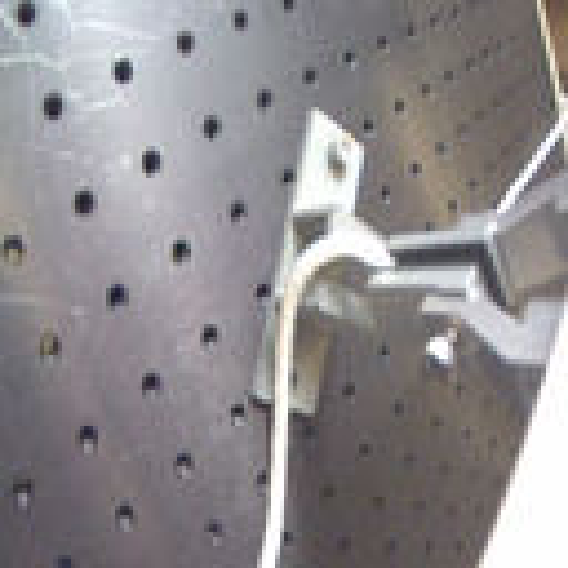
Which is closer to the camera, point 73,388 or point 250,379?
point 73,388

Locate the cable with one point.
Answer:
[286,379]

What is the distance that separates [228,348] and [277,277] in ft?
0.09

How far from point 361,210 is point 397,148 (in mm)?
34

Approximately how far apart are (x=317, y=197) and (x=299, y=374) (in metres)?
0.05

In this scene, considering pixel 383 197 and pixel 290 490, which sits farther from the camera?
pixel 383 197

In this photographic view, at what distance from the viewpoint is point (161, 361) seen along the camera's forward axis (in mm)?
150

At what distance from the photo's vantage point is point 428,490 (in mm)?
238

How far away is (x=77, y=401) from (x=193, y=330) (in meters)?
0.04

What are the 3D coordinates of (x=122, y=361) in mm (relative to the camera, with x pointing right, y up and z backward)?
(-53, -18, -141)

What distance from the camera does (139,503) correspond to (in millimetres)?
145

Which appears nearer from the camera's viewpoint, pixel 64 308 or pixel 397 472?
pixel 64 308

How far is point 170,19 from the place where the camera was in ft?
0.48

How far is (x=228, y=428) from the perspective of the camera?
165 mm

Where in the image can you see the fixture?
(312,246)

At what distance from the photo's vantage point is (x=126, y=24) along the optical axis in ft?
0.45

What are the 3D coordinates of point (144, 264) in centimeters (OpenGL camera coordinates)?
(-4.6, 0.6, -14.5)

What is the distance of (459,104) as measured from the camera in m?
0.25

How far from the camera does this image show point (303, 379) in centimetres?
18.0
